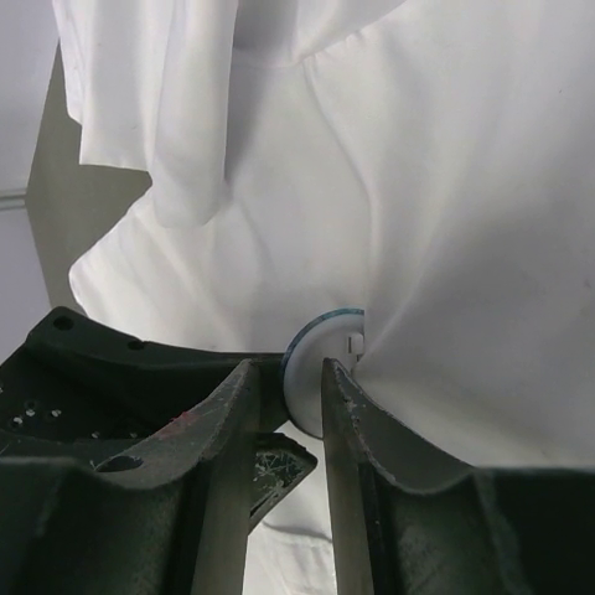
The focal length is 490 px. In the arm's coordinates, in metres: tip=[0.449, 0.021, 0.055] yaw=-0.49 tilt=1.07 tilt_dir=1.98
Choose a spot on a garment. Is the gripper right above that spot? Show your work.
Garment: at (471, 172)
Where the gripper would land: (354, 349)
Gap right in the image ~ 0.038 m
Gap up in the image ~ 0.059 m
Image right, in the arm's axes = (cos(yaw), sin(yaw)) = (cos(-0.49), sin(-0.49)) = (0.882, -0.471)
Image up, in the arm's axes = (-sin(yaw), cos(yaw)) = (0.471, 0.882)
Move = gap right * image right + gap up * image up = 0.038 * (0.882, -0.471) + 0.059 * (0.471, 0.882) = (0.061, 0.034) m
Goal = tip + move = (0.449, 0.021) + (0.061, 0.034) = (0.510, 0.055) m
Length of the move = sqrt(0.061**2 + 0.034**2) = 0.070 m
Lined up (within 0.02 m)? 0.070 >= 0.02, so no
